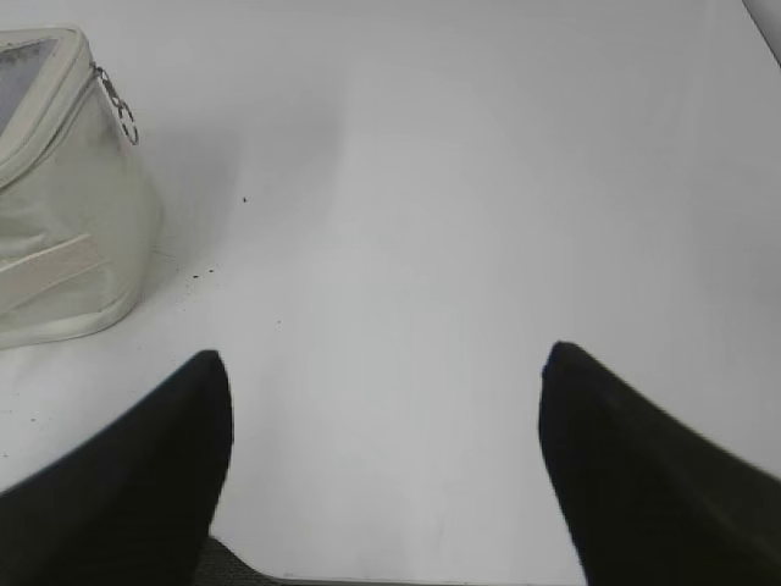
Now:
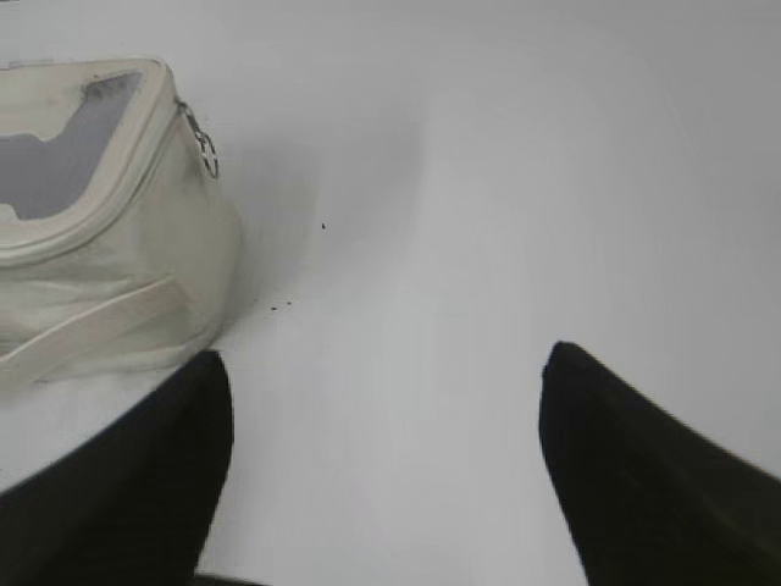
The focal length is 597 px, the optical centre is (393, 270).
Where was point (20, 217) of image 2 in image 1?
out of view
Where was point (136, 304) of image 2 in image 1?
[51, 264]
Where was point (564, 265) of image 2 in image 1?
[472, 227]
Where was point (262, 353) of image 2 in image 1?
[184, 318]
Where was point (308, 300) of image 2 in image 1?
[229, 268]
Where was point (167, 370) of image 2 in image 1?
[86, 340]
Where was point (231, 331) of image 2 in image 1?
[152, 298]
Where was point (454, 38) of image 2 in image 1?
[369, 30]
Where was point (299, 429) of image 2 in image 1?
hidden
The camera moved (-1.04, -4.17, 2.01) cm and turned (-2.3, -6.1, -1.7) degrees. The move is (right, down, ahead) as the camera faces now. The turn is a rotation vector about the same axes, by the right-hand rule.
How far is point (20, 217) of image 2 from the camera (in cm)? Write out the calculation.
Same point in image 1: out of view, so can't triangulate
Depth by eye ≈ 28.9 cm
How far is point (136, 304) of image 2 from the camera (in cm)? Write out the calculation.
Same point in image 1: (51, 264)
Lens distortion: small
Corrected for the turn = (51, 264) rotated by (2.3, 6.1, 1.7) degrees = (131, 232)
Disparity in y = 232 - 304 = -72 px
Pixels from centre = 232 - 270 = -38 px
Depth = (focal length × move down - pixels from centre × move ahead) / disparity = (597 × (-4.17) - (-38) × 2.01) / (-72) = (-2489.49 - (-76.38)) / (-72) = -2413.11 / (-72) = 33.5 cm
